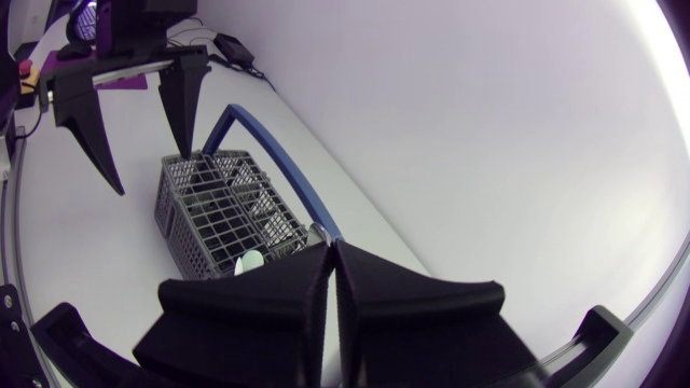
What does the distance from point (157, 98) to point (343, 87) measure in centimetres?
58.8

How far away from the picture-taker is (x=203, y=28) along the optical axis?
100.4 cm

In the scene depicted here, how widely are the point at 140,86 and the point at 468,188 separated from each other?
0.94m

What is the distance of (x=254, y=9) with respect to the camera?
97.6cm

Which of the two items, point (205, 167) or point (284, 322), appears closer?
point (284, 322)

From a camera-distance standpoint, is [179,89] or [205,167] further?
[205,167]

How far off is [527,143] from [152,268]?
2.835 feet

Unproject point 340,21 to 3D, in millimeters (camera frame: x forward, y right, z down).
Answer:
(763, 18, -592)

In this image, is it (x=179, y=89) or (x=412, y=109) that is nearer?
(x=179, y=89)

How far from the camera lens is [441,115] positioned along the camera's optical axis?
2.137ft

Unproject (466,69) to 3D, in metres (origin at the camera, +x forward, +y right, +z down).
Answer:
(0.585, 0.381, -0.326)

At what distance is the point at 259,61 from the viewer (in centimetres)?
99.5

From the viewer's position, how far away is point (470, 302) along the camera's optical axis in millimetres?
36

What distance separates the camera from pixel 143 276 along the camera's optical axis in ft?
0.76

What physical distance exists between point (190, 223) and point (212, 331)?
0.739 ft

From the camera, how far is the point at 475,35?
0.54m

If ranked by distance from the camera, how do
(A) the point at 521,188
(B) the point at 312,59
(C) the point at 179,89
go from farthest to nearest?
1. (B) the point at 312,59
2. (A) the point at 521,188
3. (C) the point at 179,89

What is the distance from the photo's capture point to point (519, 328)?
0.56 meters

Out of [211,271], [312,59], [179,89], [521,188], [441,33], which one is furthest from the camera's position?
[312,59]

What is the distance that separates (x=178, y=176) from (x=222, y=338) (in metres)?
0.27

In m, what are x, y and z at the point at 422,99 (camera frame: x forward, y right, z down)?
(0.674, 0.260, -0.246)

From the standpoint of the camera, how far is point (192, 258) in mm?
241

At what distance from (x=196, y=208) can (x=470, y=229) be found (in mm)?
705
